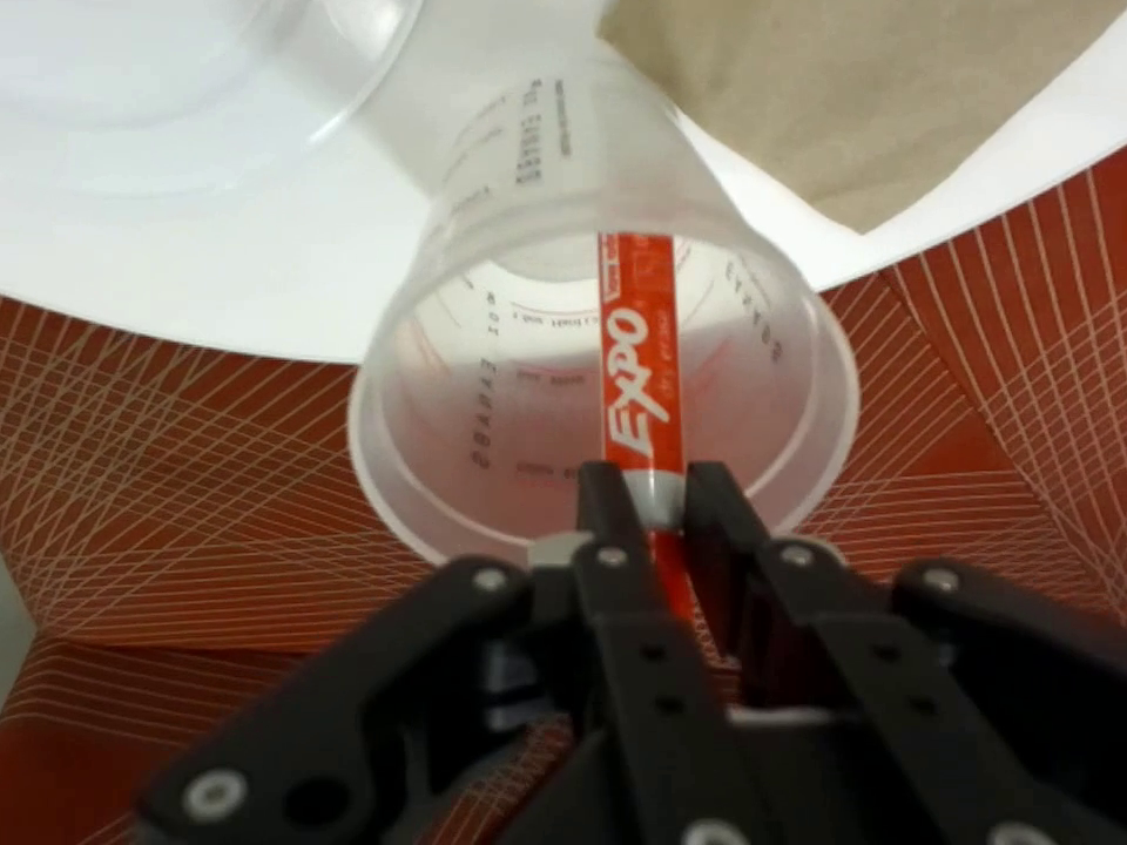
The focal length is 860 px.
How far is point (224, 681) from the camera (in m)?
0.809
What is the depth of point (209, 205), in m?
0.247
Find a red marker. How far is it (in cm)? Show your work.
Location: (636, 256)
Edge pixels: (603, 428), (681, 424)
Span in pixels = √((681 − 603)² + (428 − 424)²) = 78 px
Real span ≈ 1.5 cm
Depth = focal length × real span ÷ span in pixels = 860 × 1.5 ÷ 78 = 16.5 cm
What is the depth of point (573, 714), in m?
0.123
